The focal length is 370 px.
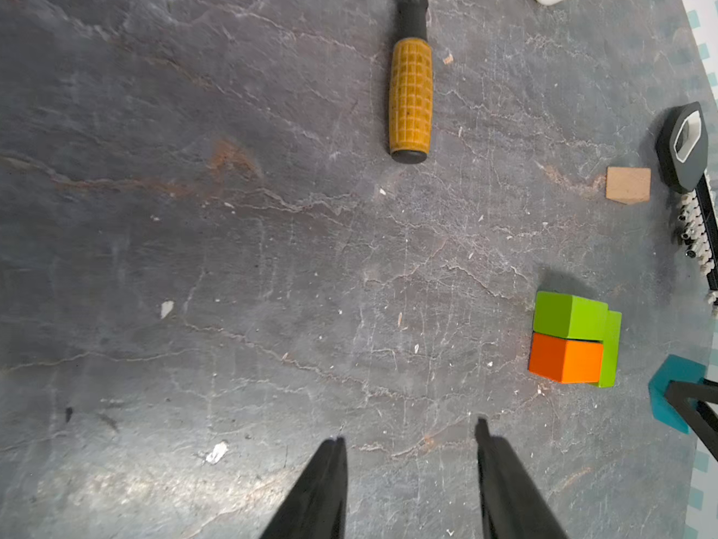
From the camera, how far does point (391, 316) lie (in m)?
0.202

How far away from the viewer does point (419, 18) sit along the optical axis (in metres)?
0.181

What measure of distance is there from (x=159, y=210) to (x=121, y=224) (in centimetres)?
1.2

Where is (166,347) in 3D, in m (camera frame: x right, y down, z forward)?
(-0.070, 0.027, 0.149)

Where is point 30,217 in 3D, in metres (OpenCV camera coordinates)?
(-0.100, -0.016, 0.128)

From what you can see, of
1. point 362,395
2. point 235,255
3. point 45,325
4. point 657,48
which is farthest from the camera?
point 657,48

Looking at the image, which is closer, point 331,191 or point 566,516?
point 331,191

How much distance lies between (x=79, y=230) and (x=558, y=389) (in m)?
0.333

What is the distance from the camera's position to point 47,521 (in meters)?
0.136

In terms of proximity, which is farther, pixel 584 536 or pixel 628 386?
pixel 628 386

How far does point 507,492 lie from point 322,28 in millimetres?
183

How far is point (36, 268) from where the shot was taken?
0.130 meters

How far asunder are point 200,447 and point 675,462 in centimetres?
65.8

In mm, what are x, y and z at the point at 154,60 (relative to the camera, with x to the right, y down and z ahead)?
(-72, -70, 140)

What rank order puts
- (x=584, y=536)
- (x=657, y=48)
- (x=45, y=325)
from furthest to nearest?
(x=657, y=48)
(x=584, y=536)
(x=45, y=325)

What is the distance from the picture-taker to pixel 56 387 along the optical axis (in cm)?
13.5

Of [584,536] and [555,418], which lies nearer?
[555,418]

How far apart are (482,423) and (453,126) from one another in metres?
0.187

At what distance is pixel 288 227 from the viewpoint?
6.66 inches

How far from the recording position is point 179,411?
6.02 inches

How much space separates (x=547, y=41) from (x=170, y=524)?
1.154ft

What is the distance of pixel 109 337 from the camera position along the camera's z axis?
0.140 m

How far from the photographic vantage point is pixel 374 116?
18.7 cm
